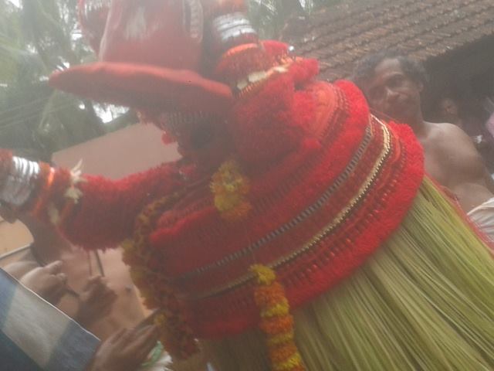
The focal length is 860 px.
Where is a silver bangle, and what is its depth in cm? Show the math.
Pixel: (231, 32)
Edge pixels: (212, 35), (253, 28)
Size in the image = √((253 − 212)² + (35 − 28)²) = 42 px
True size ≈ 9.0 cm
Distance from the camera = focal length × true size ÷ size in the image = 860 × 9.0 ÷ 42 = 184.3 cm
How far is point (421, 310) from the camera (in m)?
1.907
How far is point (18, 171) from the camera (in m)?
1.818
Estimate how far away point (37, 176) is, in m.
1.849
